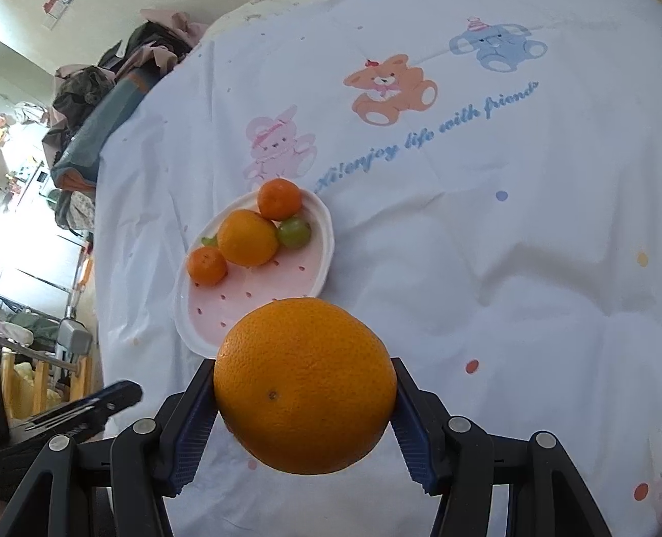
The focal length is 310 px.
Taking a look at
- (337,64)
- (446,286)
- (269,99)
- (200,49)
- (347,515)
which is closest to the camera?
(347,515)

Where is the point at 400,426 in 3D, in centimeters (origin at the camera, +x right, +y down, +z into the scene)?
(2.4, 5.1, 9.2)

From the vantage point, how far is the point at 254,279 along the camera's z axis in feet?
1.052

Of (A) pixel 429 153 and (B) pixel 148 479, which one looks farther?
(A) pixel 429 153

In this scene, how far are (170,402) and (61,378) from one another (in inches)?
91.35

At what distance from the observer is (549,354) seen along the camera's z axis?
0.534ft

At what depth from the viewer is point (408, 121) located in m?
0.296

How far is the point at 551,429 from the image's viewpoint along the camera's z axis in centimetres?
13.7

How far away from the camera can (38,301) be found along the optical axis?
1.593 meters

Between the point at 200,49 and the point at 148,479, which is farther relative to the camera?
the point at 200,49

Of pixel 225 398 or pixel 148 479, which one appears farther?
pixel 225 398

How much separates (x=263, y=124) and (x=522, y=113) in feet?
1.136

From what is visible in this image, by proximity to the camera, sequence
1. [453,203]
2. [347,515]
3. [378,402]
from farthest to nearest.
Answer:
[453,203], [347,515], [378,402]

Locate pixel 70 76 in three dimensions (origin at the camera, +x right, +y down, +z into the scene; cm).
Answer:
(-87.1, -69.4, 64.0)

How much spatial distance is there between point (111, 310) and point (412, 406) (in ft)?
1.597

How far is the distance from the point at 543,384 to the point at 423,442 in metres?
0.142

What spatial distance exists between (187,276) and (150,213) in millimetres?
209

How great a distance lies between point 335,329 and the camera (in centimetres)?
9.6

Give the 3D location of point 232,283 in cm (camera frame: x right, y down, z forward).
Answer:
(-10.7, 1.6, 33.1)

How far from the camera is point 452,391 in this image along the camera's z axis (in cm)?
18.4

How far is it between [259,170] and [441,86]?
250mm

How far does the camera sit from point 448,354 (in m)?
0.199

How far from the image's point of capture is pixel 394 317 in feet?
0.749
